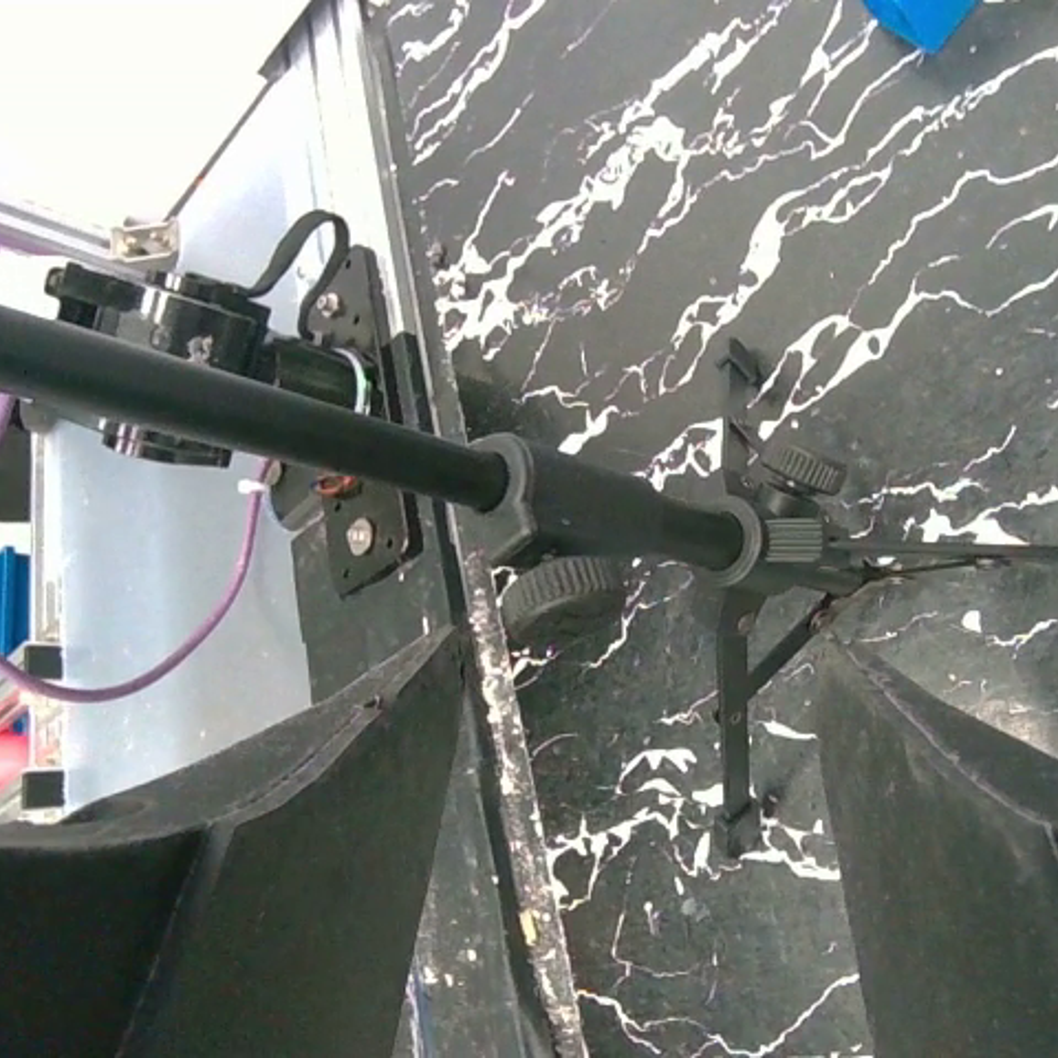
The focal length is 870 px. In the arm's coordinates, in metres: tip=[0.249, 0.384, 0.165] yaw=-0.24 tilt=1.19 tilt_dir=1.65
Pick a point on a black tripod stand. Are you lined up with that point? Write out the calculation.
Black tripod stand: pixel (768, 541)
Spot straight below the gripper: (943, 685)
Gap right in the image ≈ -0.003 m
Gap up in the image ≈ 0.029 m
Image right, in the arm's axes = (cos(yaw), sin(yaw)) = (cos(-0.24), sin(-0.24)) = (0.971, -0.238)
Image up, in the arm's axes = (-sin(yaw), cos(yaw)) = (0.238, 0.971)
Move = gap right × image right + gap up × image up = -0.003 × (0.971, -0.238) + 0.029 × (0.238, 0.971) = (0.004, 0.029) m
New position = tip + move = (0.249, 0.384) + (0.004, 0.029) = (0.253, 0.413) m
Distance to move = √(0.004² + 0.029²) = 0.029 m
Lined up (within 0.02 m)? 0.029 ≥ 0.02, so no
